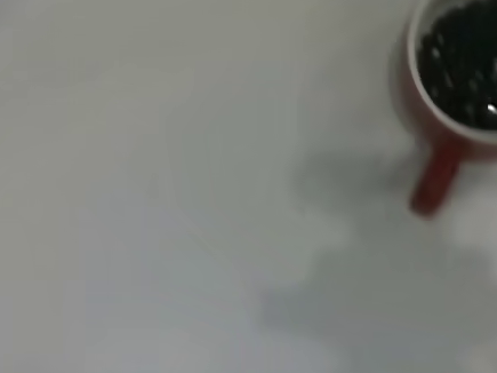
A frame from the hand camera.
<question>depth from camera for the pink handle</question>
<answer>34 cm</answer>
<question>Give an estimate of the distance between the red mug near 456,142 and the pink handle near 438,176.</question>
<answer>2 cm</answer>
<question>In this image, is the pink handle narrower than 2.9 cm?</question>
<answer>yes</answer>
